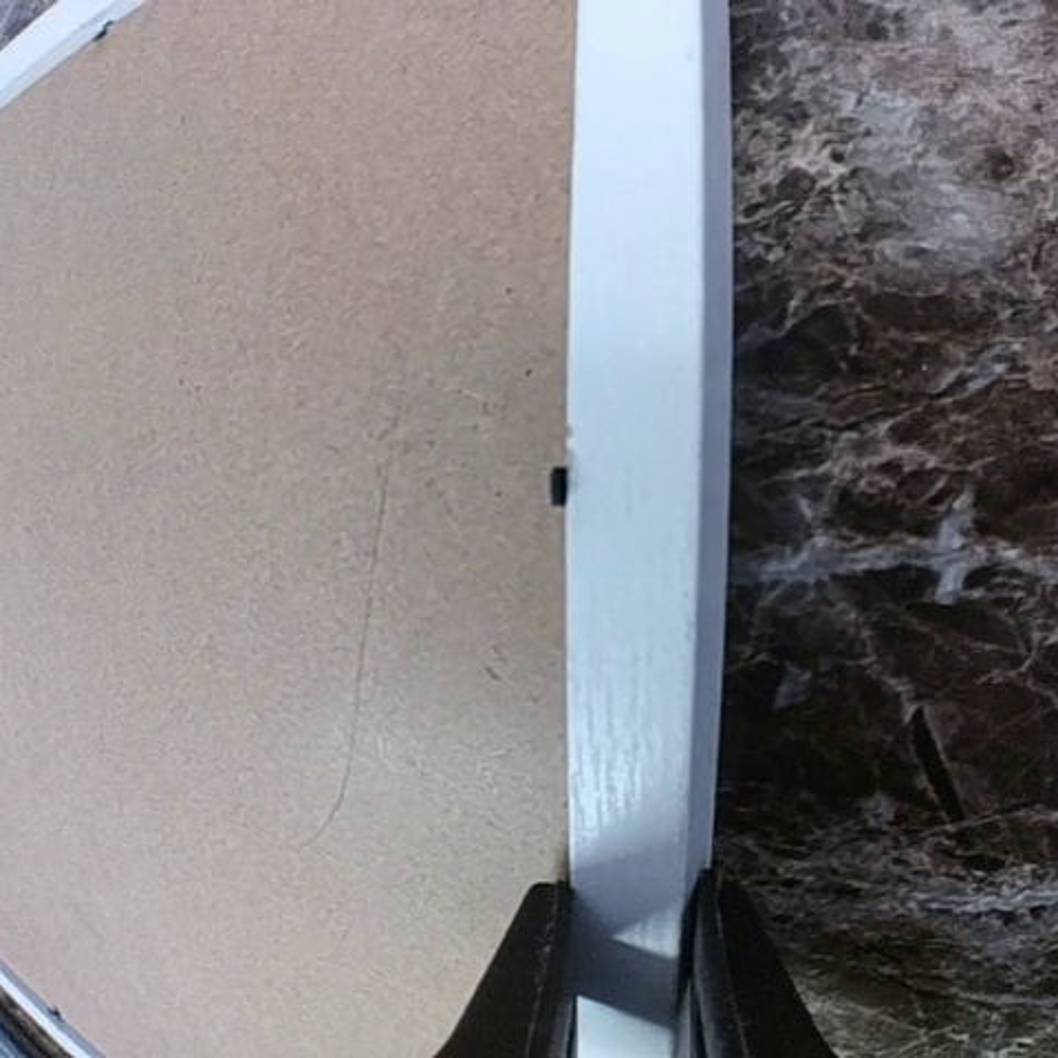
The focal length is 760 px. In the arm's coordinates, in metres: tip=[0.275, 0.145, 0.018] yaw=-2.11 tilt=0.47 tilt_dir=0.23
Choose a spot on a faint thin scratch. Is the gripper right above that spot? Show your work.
Faint thin scratch: pixel (366, 622)
Where the gripper would land: (635, 913)
Gap right in the picture ≈ -0.042 m
Gap up in the picture ≈ 0.037 m
Picture right, in the arm's axes = (cos(yaw), sin(yaw)) = (cos(-2.11), sin(-2.11)) = (-0.513, -0.858)
Picture up, in the arm's axes = (-sin(yaw), cos(yaw)) = (0.858, -0.513)
Move = gap right · picture right + gap up · picture up = -0.042 · (-0.513, -0.858) + 0.037 · (0.858, -0.513) = (0.053, 0.017) m
New position = tip + move = (0.275, 0.145) + (0.053, 0.017) = (0.328, 0.162) m
Distance to move = √(0.053² + 0.017²) = 0.056 m
Lined up (within 0.02 m)? 0.056 ≥ 0.02, so no
